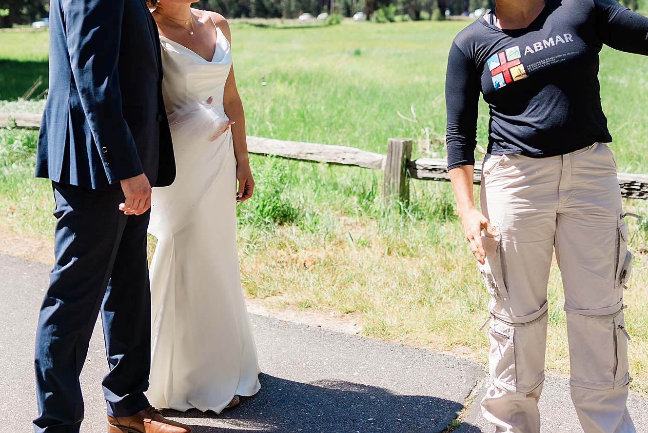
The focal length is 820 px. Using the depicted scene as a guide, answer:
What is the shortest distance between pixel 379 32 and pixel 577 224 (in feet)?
190

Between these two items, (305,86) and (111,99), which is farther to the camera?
(305,86)

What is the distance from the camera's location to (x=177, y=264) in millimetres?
4036

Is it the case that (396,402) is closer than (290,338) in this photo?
Yes

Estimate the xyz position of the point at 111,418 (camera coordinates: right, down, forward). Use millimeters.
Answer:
(-988, 932, 3929)

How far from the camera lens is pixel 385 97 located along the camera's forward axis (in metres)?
16.3

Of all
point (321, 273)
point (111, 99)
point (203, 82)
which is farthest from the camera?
point (321, 273)

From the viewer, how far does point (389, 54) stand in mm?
34108

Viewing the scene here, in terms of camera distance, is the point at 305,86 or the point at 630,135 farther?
the point at 305,86

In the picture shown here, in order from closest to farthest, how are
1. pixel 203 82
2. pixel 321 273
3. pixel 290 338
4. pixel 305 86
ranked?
pixel 203 82, pixel 290 338, pixel 321 273, pixel 305 86

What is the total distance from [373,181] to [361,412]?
4.81m

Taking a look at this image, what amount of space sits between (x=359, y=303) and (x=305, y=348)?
75 cm

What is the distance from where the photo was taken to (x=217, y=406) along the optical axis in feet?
13.6

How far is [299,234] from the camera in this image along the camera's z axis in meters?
7.19

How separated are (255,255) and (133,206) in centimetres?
346

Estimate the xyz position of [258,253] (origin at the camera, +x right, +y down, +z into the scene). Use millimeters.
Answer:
(-533, 295, 6763)

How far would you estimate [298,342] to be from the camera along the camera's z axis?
201 inches

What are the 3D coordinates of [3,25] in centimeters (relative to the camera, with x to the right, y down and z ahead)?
(-2877, -1717, 7298)

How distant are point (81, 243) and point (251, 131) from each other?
28.0 feet

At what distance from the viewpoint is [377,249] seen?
6.71 m

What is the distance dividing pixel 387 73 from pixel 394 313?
62.4ft

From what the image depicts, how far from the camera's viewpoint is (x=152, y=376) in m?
4.17

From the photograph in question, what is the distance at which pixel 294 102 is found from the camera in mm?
15070
